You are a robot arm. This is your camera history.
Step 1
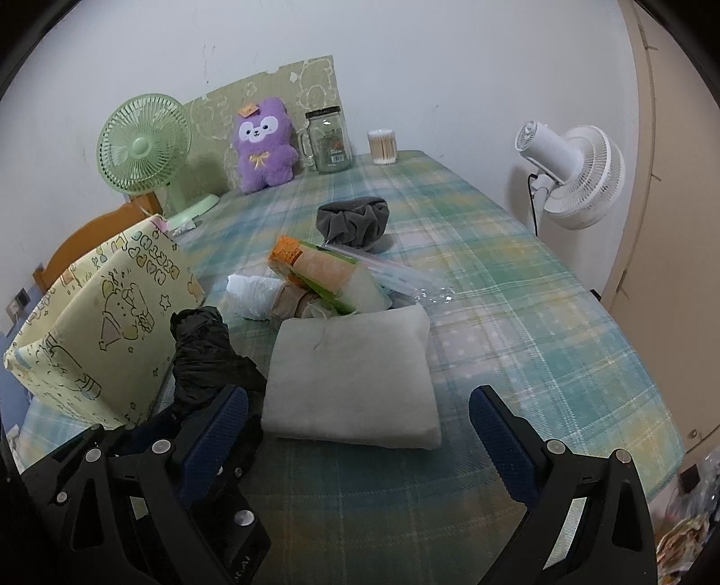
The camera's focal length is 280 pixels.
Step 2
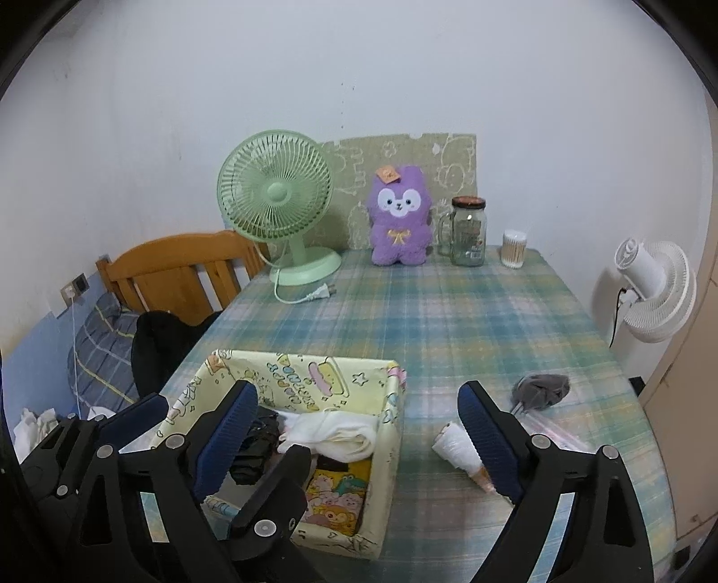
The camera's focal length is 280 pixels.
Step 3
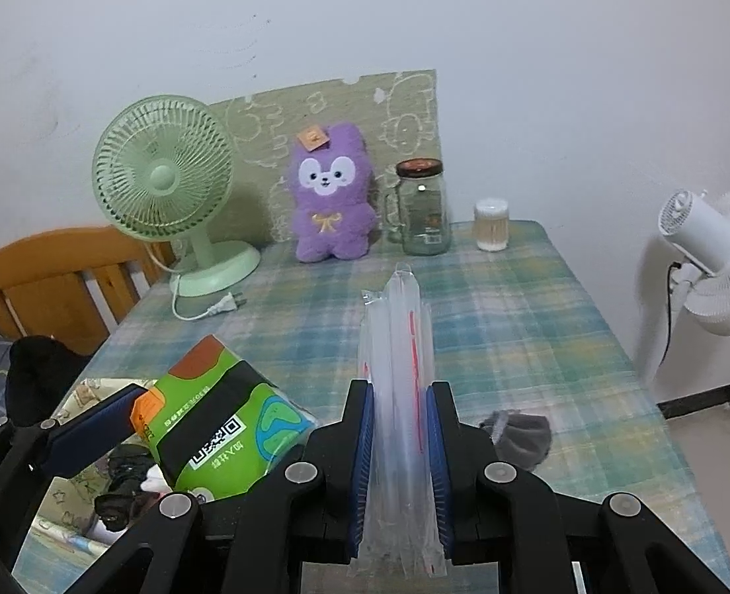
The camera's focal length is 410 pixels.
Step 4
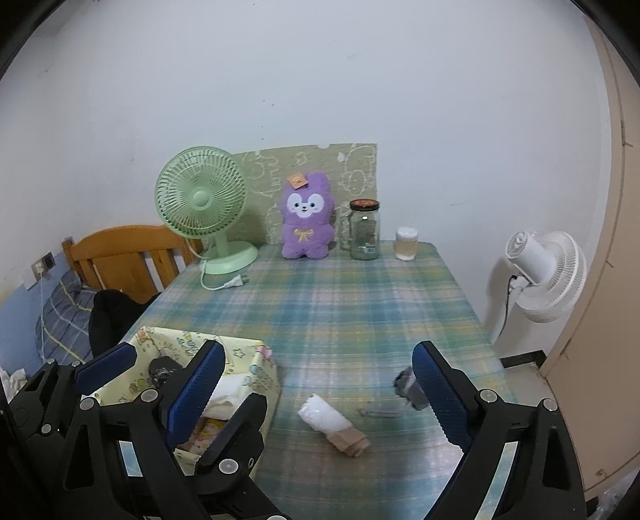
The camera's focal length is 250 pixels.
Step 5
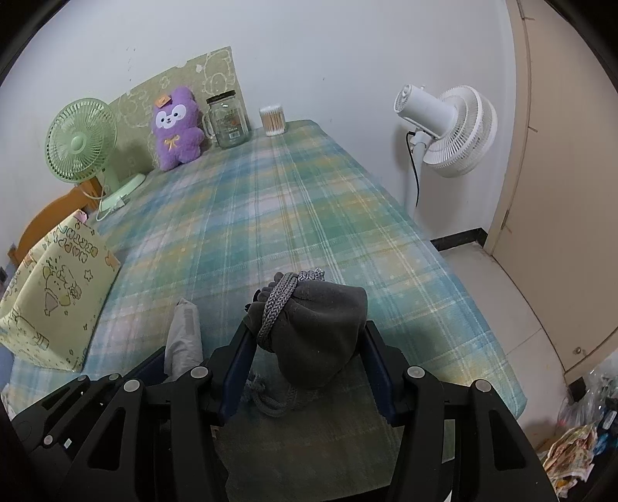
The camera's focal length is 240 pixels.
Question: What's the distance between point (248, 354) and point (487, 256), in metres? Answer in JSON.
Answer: {"result_m": 1.347}

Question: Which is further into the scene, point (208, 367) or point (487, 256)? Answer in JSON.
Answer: {"result": "point (487, 256)"}

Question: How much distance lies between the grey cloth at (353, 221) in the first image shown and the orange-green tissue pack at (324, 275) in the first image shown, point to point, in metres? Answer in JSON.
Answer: {"result_m": 0.082}

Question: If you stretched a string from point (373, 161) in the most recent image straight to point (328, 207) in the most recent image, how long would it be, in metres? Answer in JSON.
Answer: {"result_m": 0.589}

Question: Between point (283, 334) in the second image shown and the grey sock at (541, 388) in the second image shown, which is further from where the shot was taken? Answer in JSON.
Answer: {"result": "point (283, 334) in the second image shown"}

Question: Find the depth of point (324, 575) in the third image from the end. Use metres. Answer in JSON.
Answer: {"result_m": 0.241}

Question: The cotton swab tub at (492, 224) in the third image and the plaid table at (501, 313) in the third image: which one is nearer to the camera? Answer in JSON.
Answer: {"result": "plaid table"}

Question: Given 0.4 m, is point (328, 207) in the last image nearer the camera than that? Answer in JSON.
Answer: {"result": true}

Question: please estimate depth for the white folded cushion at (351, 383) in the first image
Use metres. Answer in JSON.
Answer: {"result_m": 0.119}

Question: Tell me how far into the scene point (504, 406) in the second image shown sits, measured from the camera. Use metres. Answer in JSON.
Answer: {"result_m": 0.271}

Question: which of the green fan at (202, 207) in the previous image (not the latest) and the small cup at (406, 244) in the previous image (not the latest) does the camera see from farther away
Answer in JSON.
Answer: {"result": "small cup"}

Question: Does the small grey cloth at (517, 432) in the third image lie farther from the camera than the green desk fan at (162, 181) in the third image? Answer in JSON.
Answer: {"result": false}

